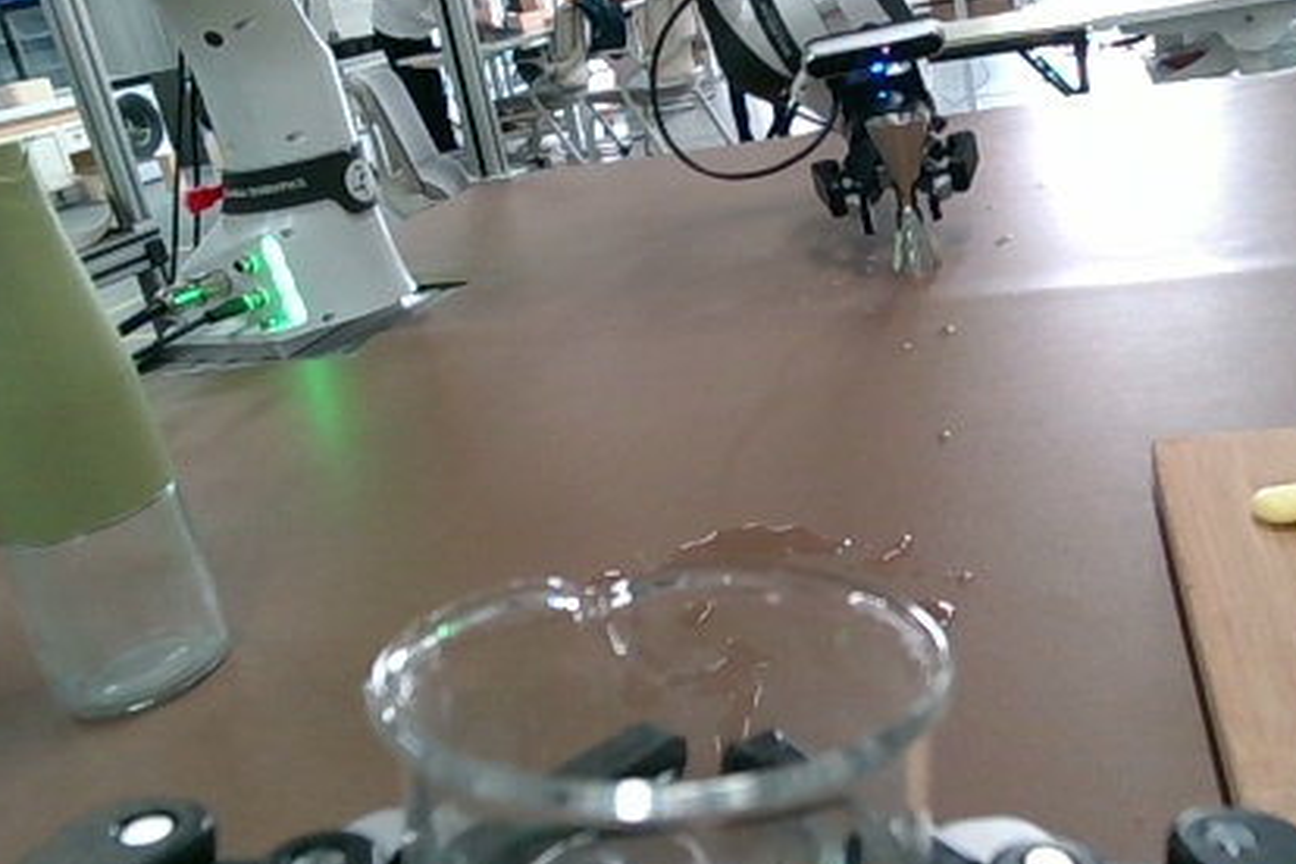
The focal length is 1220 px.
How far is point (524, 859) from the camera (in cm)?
9.7
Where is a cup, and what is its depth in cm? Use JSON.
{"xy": [671, 840], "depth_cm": 9.5}
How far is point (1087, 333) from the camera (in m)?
0.735
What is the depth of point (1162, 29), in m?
2.523
